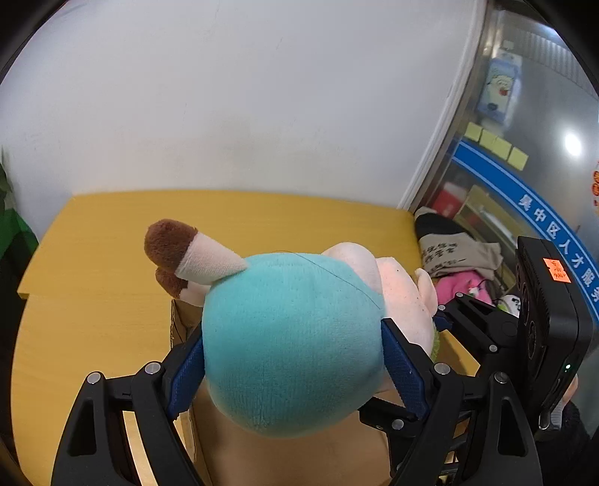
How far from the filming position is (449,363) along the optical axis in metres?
0.326

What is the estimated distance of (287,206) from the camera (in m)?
0.683

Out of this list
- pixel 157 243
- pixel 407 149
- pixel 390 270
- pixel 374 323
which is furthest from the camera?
pixel 407 149

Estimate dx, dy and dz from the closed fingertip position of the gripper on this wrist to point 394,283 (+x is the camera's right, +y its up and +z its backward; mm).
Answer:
(61, 19, -1)

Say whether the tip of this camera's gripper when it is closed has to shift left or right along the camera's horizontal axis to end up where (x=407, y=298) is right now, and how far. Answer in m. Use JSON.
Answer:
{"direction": "right", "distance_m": 0.069}

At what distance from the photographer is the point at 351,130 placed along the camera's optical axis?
25.67 inches

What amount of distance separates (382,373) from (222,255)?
0.097m

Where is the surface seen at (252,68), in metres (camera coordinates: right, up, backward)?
(-0.112, 0.487, -0.435)

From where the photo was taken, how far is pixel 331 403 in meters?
0.087

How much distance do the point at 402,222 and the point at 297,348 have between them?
2.960 ft

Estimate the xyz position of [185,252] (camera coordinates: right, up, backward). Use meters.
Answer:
(-0.045, 0.002, -0.087)

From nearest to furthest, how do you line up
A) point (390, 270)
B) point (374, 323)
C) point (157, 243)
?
point (157, 243)
point (374, 323)
point (390, 270)

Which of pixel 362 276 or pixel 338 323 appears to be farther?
pixel 362 276

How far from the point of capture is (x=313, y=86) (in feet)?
1.693

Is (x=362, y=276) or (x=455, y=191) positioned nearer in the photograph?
(x=362, y=276)

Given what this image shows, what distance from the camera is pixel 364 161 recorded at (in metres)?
0.756

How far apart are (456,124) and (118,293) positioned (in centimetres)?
125.6

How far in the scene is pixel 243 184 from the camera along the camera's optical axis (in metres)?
0.682

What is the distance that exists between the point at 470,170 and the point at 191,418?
116.8 centimetres

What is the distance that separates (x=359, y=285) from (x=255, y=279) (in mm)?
50

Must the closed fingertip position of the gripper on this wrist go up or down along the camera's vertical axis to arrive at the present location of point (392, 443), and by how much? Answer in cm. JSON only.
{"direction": "down", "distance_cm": 6.9}

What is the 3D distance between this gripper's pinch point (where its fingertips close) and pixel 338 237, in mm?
528

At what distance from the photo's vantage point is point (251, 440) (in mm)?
221

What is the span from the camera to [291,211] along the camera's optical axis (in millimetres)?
670

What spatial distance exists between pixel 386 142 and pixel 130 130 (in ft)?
2.732

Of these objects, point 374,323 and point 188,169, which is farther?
point 188,169

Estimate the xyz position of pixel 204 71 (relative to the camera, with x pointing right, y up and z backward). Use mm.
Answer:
(-230, 465, -400)
